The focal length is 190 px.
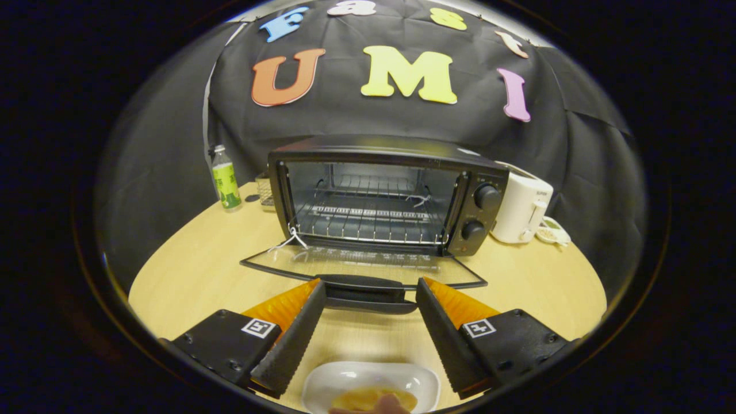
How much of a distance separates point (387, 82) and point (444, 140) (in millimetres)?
308

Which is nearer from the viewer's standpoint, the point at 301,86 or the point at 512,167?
the point at 512,167

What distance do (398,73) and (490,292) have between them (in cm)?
74.5

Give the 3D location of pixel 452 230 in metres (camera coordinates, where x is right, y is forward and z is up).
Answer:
(0.117, 0.254, -0.035)

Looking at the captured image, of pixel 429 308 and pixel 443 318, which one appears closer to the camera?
pixel 443 318

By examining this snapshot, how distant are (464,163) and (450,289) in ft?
0.553

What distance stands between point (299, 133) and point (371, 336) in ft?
2.138

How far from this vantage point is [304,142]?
11.00 inches

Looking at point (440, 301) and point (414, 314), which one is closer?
point (440, 301)

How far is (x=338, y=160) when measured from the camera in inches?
8.41

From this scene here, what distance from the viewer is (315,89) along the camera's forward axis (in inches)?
18.87

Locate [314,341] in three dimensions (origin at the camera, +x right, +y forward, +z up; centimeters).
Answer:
(-6.9, 15.2, -17.7)

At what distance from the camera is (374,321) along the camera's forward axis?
19.0 centimetres

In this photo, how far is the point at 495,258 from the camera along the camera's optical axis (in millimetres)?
294

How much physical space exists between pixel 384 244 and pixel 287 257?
16.6 centimetres

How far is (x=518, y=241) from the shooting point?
12.33 inches

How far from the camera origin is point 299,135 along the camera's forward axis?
1.795ft

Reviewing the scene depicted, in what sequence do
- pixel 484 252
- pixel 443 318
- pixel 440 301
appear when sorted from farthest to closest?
pixel 484 252, pixel 440 301, pixel 443 318

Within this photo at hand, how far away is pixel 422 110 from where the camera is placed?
0.524 meters

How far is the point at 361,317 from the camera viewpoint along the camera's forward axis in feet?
0.637

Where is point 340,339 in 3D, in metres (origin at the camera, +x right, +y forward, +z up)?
(-0.038, 0.161, -0.175)

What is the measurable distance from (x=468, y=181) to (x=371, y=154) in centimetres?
12.8

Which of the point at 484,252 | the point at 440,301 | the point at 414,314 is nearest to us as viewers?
the point at 440,301
